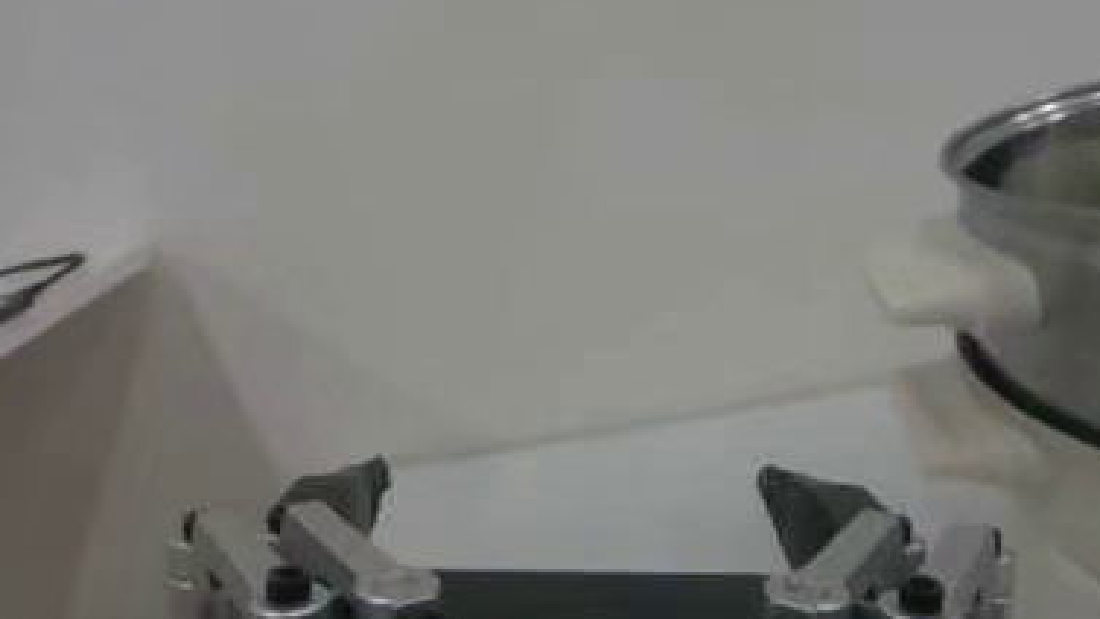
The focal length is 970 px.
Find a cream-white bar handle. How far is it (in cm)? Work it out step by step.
Pixel: (940, 281)
Endpoints: (864, 266), (1033, 280)
Apparent span = √((1033 - 864)² + (280 - 266)²) = 170 px
Real span ≈ 5.8 cm
Distance = focal length × real span / apparent span = 970 × 5.8 / 170 = 33.1 cm
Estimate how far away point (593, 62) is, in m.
0.644
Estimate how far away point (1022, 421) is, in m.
0.309
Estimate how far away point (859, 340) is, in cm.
66.1
